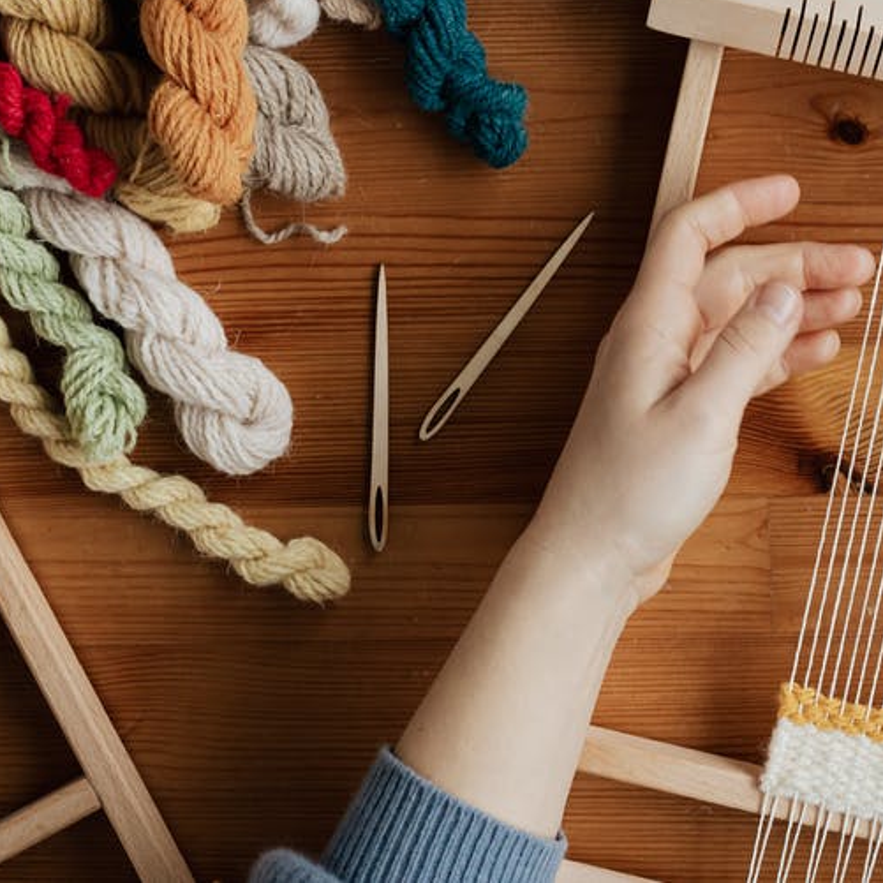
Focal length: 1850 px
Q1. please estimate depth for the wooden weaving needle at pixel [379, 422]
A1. 670 millimeters.

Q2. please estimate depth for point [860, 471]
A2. 666 millimeters.

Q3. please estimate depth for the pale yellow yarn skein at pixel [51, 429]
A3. 659 millimeters.

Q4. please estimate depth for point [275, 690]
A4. 679 millimeters.

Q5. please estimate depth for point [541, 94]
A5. 671 millimeters.

